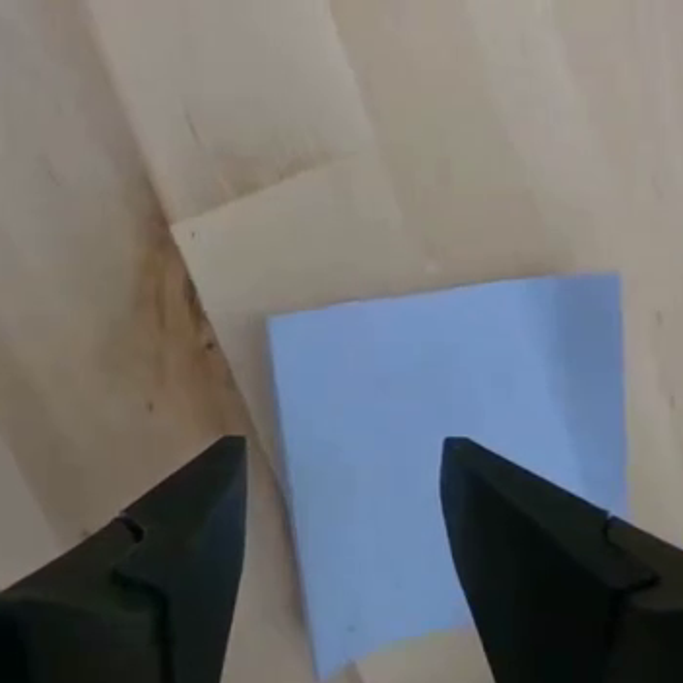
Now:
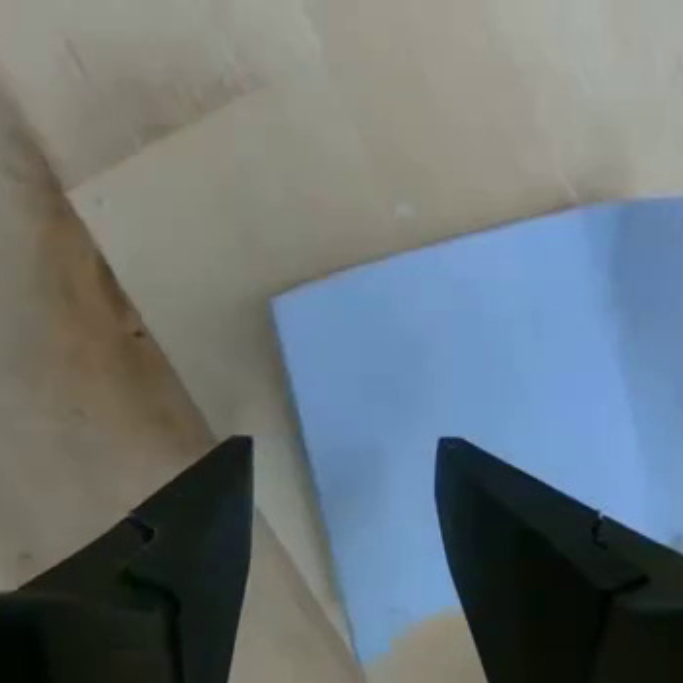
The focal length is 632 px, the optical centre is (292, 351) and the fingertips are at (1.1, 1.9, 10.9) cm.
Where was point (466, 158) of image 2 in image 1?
[480, 228]
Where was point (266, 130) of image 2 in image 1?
[329, 194]
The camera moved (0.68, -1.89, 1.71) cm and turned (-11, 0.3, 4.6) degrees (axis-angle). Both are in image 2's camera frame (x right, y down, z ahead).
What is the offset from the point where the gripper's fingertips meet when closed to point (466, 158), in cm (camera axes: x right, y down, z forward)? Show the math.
In image 1: (480, 228)
Lens distortion: small
Corrected for the turn = (480, 228) rotated by (11, -0.3, -4.6) degrees = (472, 80)
Shift in y = 80 - 158 = -78 px
Pixels from centre = 80 - 351 = -271 px
Depth = (focal length * move down - pixels from centre * move ahead) / shift = (632 * (-1.89) - (-271) * 1.71) / (-78) = (-1194.48 - (-463.41)) / (-78) = -731.07 / (-78) = 9.4 cm
Right of the camera = (x - centre x) * depth / focal length = (466 - 292) * 9.4 / 632 = 2.6 cm
Down from the camera = (y - centre y) * depth / focal length = (158 - 351) * 9.4 / 632 = -2.9 cm
From the fingertips = (right, down, depth) - fingertips = (2.6, -2.9, 9.4) - (1.1, 1.9, 10.9) = (1.5, -4.8, -1.5) cm
Between the fingers? no
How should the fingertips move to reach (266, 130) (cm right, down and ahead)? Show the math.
In image 1: (329, 194)
Lens distortion: small
Corrected for the turn = (329, 194) rotated by (11, -0.3, -4.6) degrees = (309, 55)
Shift in y = 55 - 130 = -75 px
Pixels from centre = 55 - 351 = -296 px
Depth = (focal length * move down - pixels from centre * move ahead) / shift = (632 * (-1.89) - (-296) * 1.71) / (-75) = (-1194.48 - (-506.16)) / (-75) = -688.32 / (-75) = 9.2 cm
Right of the camera = (x - centre x) * depth / focal length = (266 - 292) * 9.2 / 632 = -0.4 cm
Down from the camera = (y - centre y) * depth / focal length = (130 - 351) * 9.2 / 632 = -3.2 cm
From the fingertips = (right, down, depth) - fingertips = (-0.4, -3.2, 9.2) - (1.1, 1.9, 10.9) = (-1.5, -5.1, -1.7) cm
Between the fingers? no
